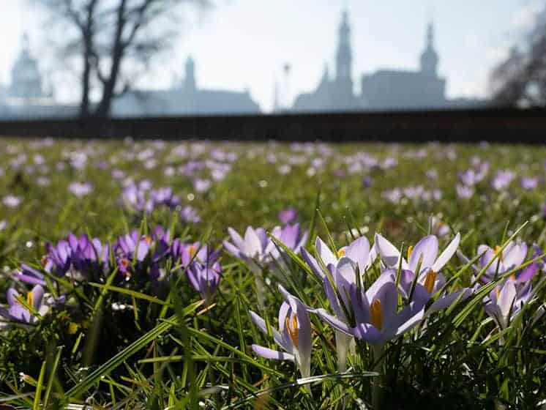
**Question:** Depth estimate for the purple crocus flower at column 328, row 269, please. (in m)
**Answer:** It's roughly 0.615 m from the lens.

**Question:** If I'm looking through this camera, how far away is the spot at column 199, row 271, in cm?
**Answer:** Depth: 64.0 cm.

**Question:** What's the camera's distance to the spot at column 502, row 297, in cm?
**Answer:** It's roughly 62.2 cm from the lens.

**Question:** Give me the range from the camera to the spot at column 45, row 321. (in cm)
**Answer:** I'd say 64.0 cm.

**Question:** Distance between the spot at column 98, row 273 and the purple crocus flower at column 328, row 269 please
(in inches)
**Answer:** About 7.1 in apart.

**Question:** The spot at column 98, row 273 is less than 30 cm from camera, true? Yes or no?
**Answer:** no

